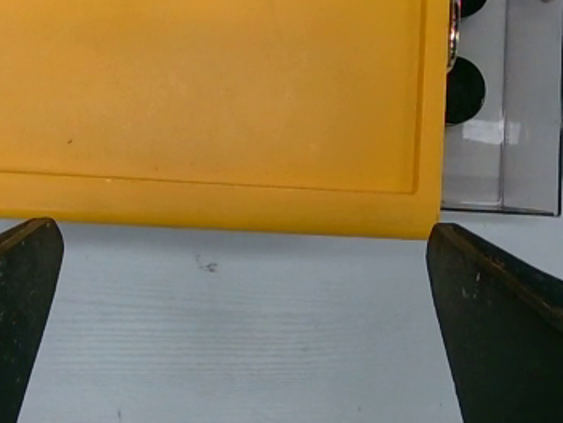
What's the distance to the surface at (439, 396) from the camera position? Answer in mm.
Estimated at 456 mm.
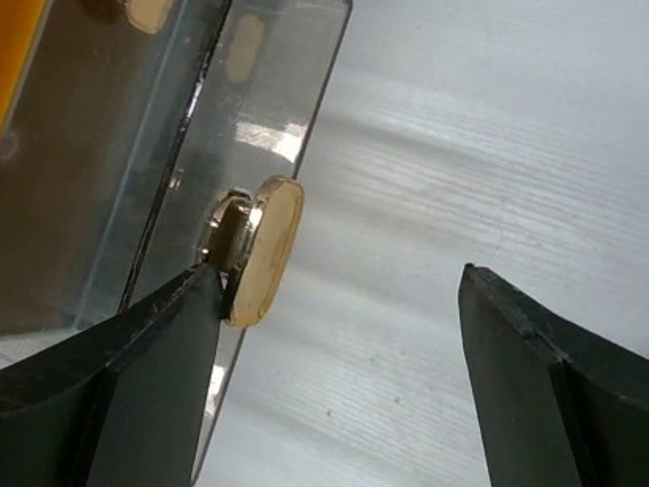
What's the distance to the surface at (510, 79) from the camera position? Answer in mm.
Estimated at 328 mm.
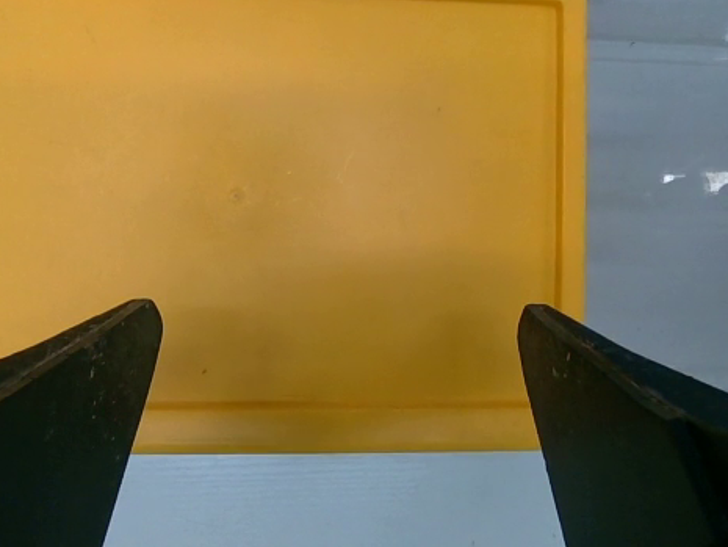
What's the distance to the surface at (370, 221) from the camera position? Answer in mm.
Estimated at 197 mm.
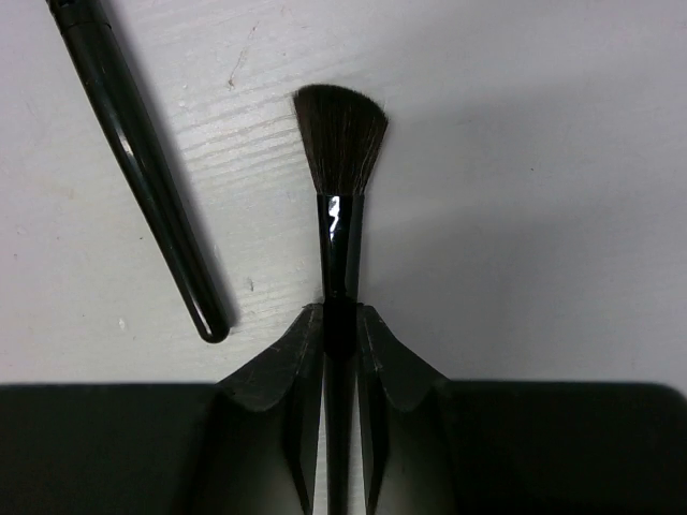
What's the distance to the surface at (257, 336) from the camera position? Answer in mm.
Estimated at 155 mm.
